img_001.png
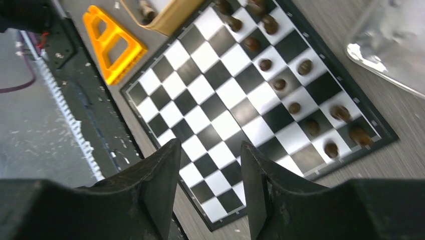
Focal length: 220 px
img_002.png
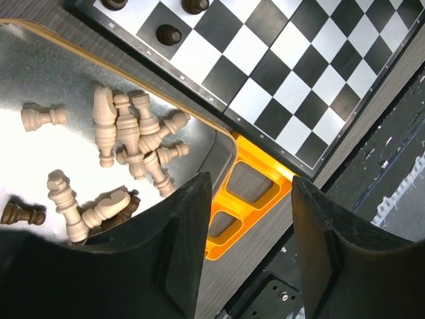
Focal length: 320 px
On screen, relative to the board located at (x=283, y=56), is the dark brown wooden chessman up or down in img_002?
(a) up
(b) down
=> b
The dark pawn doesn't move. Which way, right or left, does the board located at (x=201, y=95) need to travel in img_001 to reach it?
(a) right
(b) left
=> a
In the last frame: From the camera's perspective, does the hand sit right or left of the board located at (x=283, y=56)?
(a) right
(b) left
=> b
